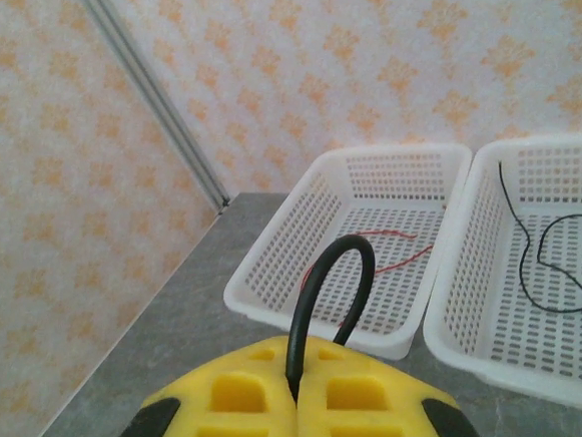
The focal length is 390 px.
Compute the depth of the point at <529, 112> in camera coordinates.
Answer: About 0.501m from the camera.
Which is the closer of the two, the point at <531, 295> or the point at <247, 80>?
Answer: Closer: the point at <531, 295>
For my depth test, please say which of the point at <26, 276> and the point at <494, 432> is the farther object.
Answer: The point at <26, 276> is farther.
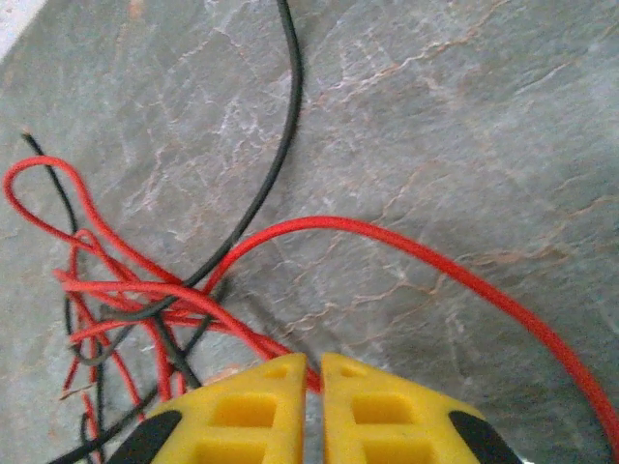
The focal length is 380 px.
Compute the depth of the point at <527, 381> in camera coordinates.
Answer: About 0.086m from the camera.
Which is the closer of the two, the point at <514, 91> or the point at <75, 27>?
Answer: Closer: the point at <514, 91>
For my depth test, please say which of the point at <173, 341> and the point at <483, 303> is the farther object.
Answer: The point at <173, 341> is farther.
